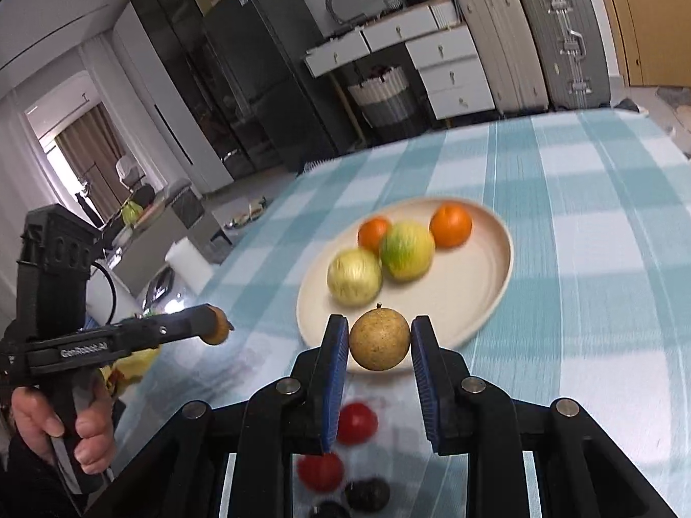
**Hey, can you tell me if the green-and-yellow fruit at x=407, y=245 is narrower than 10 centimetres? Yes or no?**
Yes.

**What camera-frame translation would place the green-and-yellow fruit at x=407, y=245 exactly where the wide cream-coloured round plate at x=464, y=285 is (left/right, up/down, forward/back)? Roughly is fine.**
4 centimetres right, 3 centimetres down and 1 centimetre back.

